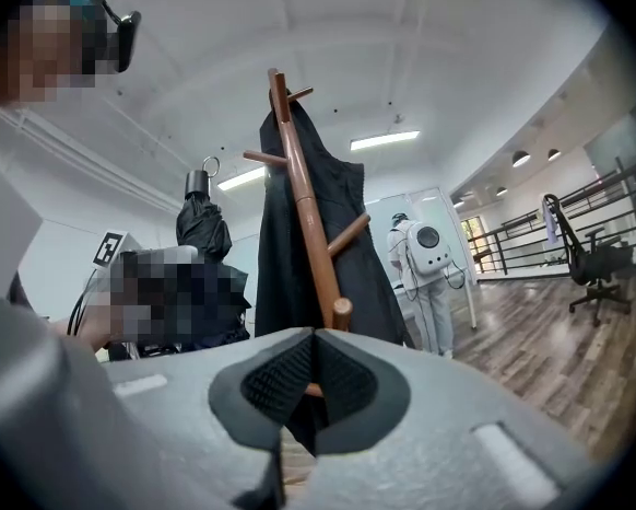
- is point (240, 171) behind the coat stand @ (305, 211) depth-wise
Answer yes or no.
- Yes
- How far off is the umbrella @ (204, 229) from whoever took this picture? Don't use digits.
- Twenty centimetres
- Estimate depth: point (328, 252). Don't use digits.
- Twenty-five centimetres
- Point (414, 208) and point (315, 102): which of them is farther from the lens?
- Point (414, 208)
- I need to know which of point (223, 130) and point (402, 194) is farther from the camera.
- Point (402, 194)
